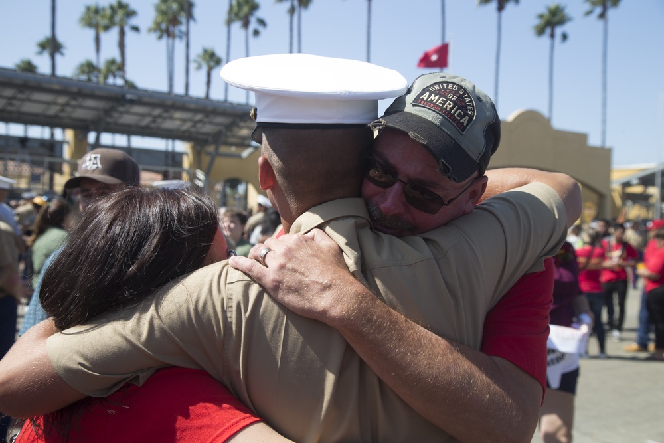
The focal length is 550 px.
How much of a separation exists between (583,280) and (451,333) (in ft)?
27.2

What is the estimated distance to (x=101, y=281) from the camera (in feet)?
4.48

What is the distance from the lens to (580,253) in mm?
8547

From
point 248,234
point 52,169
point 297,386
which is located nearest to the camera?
point 297,386

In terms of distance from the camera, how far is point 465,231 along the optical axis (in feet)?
4.79

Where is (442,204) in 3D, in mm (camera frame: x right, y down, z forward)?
(324, -51, 1599)

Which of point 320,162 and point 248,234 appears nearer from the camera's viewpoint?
point 320,162

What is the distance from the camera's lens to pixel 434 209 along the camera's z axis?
1606mm

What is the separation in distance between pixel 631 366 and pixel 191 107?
47.7ft

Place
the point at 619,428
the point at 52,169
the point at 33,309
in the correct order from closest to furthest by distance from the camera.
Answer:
the point at 33,309 < the point at 619,428 < the point at 52,169

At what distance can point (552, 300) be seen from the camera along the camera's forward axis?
1.77 metres

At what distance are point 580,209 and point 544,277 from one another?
45 centimetres

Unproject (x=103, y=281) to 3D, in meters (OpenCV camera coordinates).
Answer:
(-0.57, 0.15, 1.36)

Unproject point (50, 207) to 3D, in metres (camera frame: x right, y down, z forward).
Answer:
(-3.02, -0.15, 5.86)

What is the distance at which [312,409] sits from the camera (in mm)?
1245

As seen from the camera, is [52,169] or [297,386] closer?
[297,386]

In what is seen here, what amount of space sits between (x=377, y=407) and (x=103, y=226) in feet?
2.81

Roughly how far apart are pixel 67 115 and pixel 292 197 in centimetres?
1915

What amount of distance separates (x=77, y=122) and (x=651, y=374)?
18.4 meters

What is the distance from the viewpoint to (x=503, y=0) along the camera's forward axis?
35.4 metres

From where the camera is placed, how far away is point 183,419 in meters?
1.25

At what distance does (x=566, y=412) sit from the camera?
159 inches

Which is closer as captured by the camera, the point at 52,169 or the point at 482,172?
the point at 482,172
